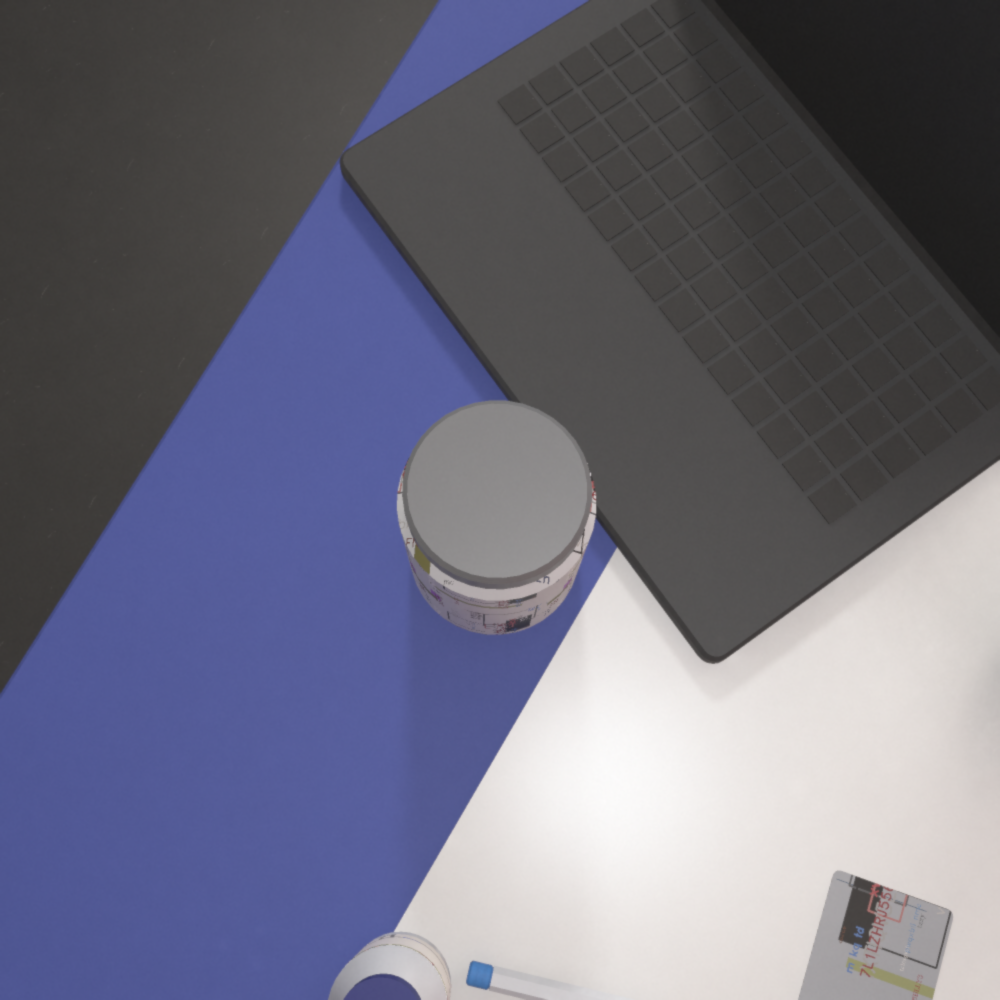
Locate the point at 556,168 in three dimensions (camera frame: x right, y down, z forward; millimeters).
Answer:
(28, -162, 632)

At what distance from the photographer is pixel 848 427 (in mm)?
603

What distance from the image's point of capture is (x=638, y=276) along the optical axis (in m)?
0.619

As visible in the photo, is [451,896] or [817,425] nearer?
[451,896]

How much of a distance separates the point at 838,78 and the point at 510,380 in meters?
0.207

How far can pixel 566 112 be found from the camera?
2.100ft

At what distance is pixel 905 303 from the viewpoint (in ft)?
2.025

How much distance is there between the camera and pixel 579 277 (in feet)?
2.033

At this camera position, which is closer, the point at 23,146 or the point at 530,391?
the point at 530,391

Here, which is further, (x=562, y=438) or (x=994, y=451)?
(x=994, y=451)

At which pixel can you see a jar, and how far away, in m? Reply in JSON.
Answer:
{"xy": [496, 515], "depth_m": 0.485}

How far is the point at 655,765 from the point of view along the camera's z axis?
57.5cm

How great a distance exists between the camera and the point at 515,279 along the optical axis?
2.030 ft

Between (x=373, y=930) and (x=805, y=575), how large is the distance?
9.70 inches

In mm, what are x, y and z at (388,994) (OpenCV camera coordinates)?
(-38, 170, 446)

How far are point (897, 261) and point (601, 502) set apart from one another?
188mm

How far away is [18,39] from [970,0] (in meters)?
1.390

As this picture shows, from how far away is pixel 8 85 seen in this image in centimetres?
158.7
